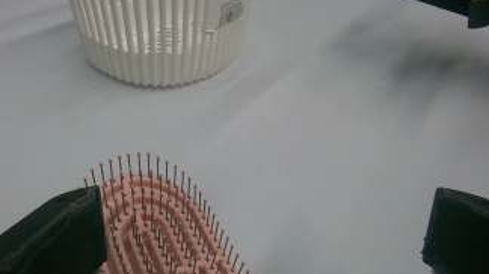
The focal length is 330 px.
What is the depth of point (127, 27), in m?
0.222
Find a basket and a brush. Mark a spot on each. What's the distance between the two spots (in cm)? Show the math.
Basket: at (157, 41), depth ≈ 23.0 cm
Brush: at (172, 273), depth ≈ 15.4 cm
Gap in the image plane ≈ 14.3 cm
Depth gap = 23.0 - 15.4 = 7.6 cm
Distance = √(gap in the image plane² + depth gap²) = √(14.3² + 7.6²) = 16.2 cm
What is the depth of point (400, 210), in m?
0.218
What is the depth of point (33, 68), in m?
0.260
